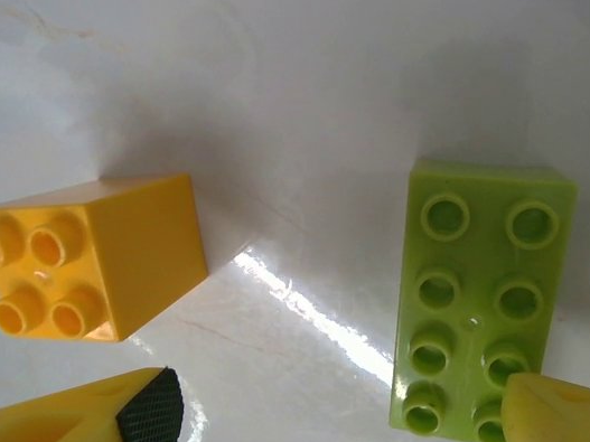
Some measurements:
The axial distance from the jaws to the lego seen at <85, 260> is 1 cm.
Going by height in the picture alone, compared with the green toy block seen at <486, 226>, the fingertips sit lower.
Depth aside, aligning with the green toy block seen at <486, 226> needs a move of 3 cm to the right and 3 cm up.
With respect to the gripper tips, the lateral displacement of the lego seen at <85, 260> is 5 cm to the left.
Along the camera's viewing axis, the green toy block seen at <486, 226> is 9 cm out.
